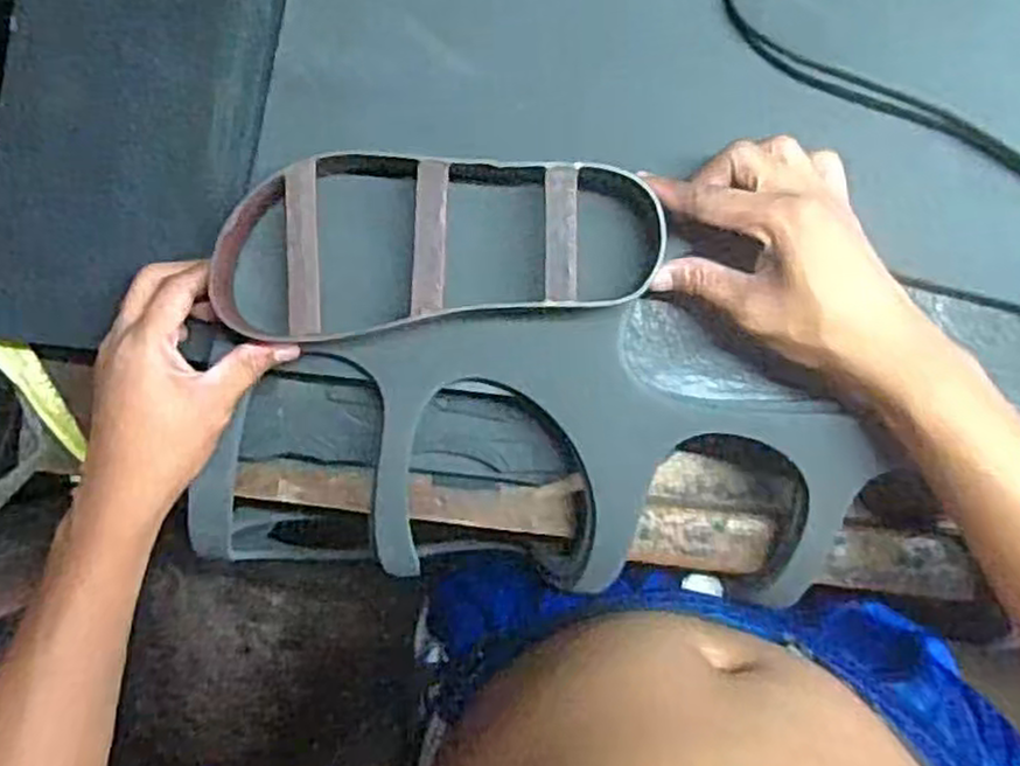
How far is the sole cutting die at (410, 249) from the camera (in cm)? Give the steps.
Edge pixels: (210, 264), (666, 219)
Physical size ≈ 25.5 cm
Apparent size = √((666 - 210)² + (264 - 219)²) = 458 px
Focal length ≈ 830 px
Distance from the camera = focal length × physical size / apparent size = 830 × 25.5 / 458 = 46.2 cm
